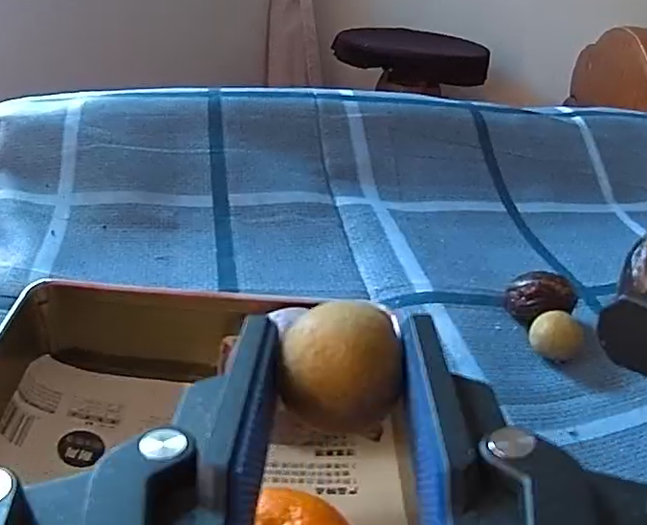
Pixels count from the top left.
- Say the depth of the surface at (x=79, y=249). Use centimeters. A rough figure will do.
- 32 centimeters.
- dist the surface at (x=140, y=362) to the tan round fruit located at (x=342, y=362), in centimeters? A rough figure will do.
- 16 centimeters.
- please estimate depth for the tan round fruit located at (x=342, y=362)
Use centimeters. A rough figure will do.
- 11 centimeters.
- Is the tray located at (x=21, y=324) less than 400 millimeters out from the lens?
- Yes.
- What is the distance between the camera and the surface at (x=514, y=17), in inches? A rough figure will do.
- 88 inches.
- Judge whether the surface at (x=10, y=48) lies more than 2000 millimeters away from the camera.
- No.
